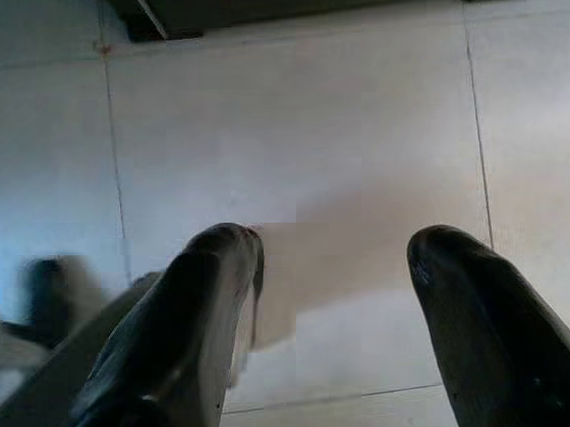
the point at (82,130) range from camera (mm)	609
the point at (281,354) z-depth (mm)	632
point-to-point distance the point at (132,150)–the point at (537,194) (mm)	614
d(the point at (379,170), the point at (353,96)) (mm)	116
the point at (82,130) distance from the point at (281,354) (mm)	447
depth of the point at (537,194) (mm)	615
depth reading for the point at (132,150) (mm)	606
